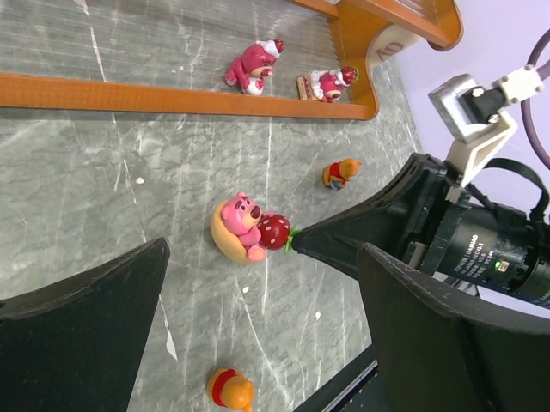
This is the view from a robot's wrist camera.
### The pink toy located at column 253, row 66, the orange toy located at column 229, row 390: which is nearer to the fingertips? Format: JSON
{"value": "orange toy"}

